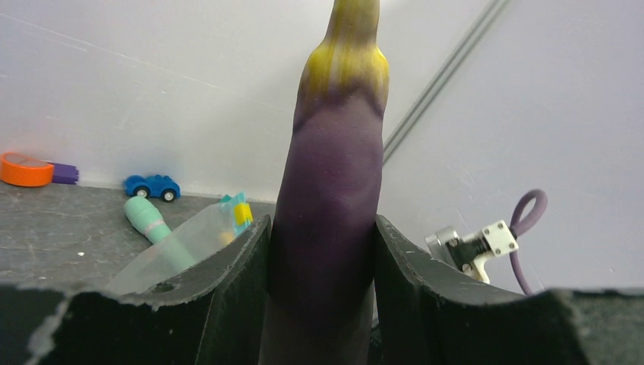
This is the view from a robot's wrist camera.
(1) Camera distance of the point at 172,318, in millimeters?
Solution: The camera is 48 mm from the point at 172,318.
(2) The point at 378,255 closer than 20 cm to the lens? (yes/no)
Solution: Yes
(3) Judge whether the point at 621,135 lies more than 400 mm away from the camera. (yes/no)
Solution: Yes
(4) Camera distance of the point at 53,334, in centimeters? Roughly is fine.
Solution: It's 3 cm away.
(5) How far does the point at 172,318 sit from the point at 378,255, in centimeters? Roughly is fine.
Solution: Estimated: 8 cm.
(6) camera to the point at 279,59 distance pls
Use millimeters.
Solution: Approximately 612 mm.
